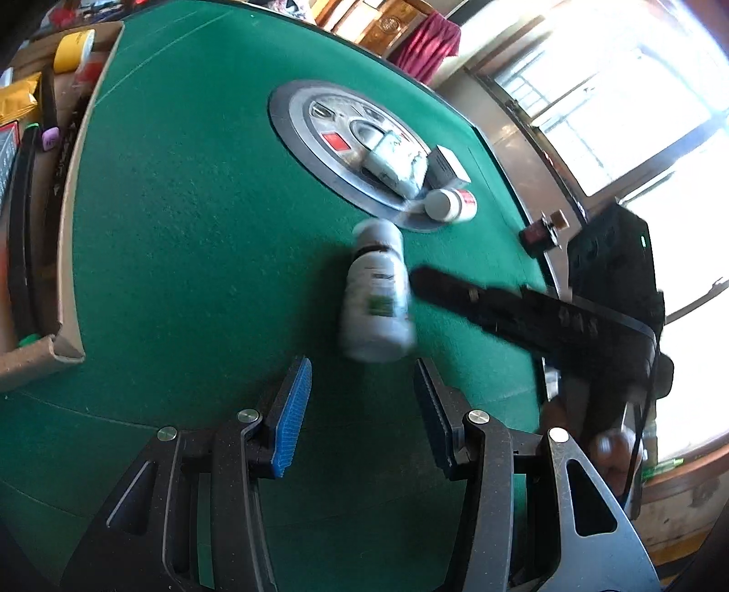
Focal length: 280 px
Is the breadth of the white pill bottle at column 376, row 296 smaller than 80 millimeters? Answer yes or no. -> Yes.
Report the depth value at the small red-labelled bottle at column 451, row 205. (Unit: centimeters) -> 23.2 centimeters.
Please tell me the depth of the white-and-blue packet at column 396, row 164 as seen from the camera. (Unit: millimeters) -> 229 millimeters.
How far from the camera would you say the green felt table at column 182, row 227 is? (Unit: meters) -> 0.125 meters.
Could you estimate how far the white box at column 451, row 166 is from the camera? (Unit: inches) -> 10.5 inches.
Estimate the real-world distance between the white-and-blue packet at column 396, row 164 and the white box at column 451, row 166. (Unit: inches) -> 3.1 inches.
